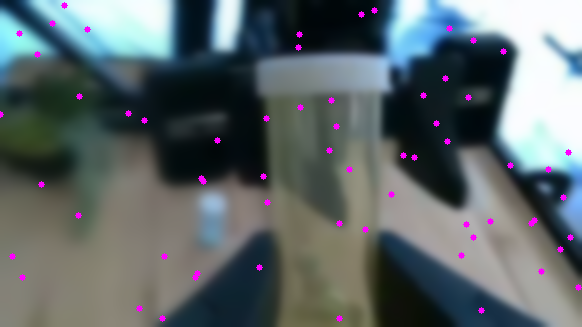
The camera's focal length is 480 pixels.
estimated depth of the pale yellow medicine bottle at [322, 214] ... 4 in
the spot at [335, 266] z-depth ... 4 in
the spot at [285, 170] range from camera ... 4 in
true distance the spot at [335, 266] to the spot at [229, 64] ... 5 in
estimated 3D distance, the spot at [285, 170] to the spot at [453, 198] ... 5 in
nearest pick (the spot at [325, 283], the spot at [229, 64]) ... The spot at [325, 283]
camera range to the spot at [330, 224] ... 4 in
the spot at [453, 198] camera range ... 8 in
